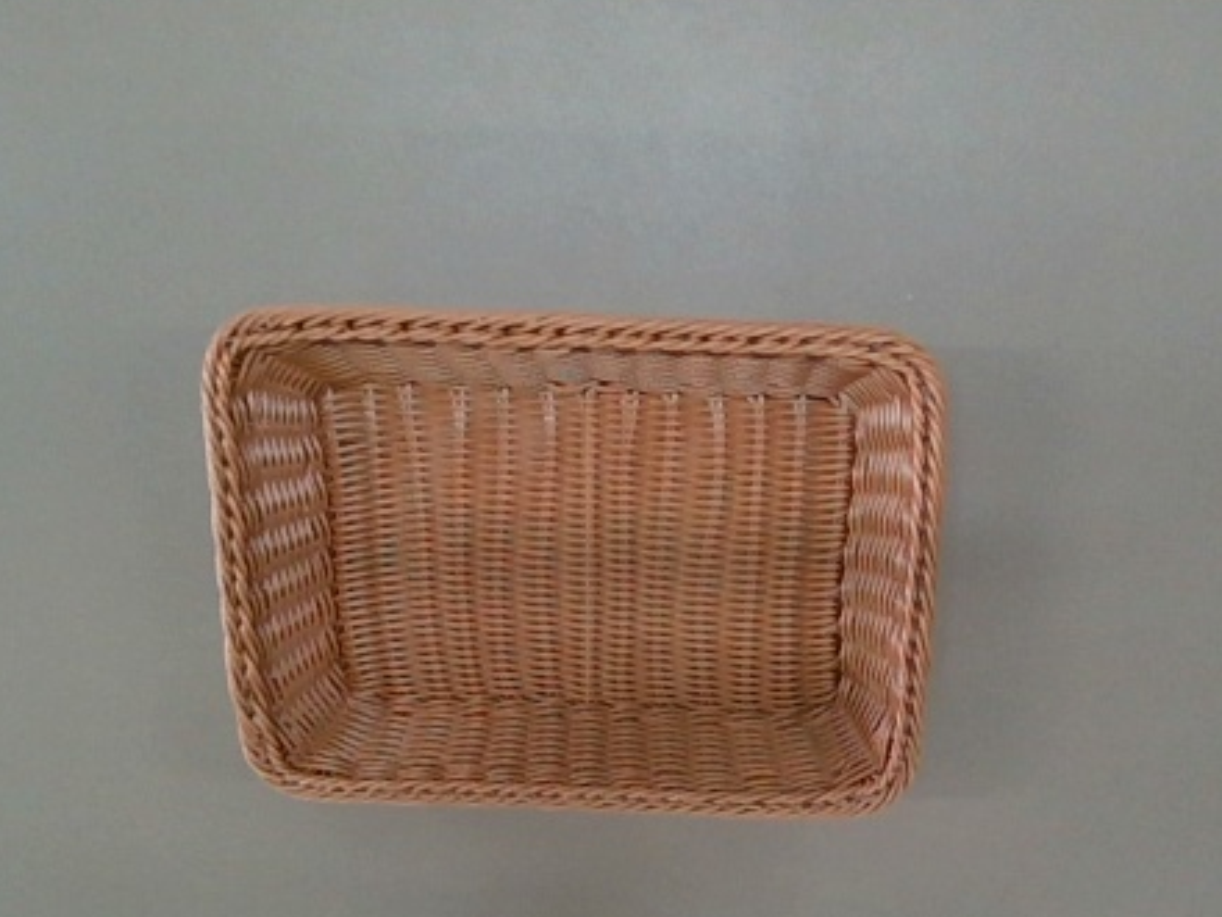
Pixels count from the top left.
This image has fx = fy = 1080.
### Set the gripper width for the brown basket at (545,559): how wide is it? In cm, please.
23.6 centimeters

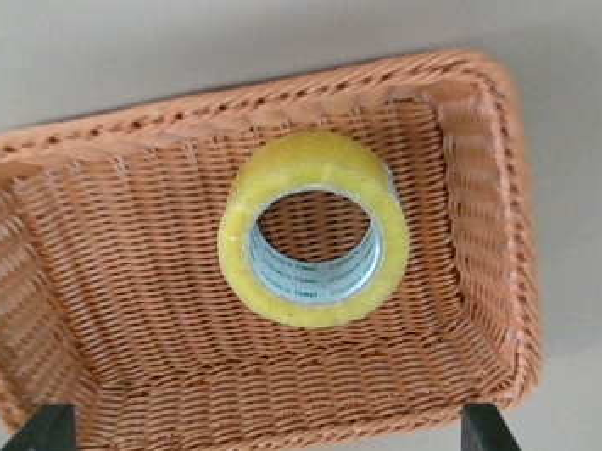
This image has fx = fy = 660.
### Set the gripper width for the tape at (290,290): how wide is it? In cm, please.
10.3 centimeters

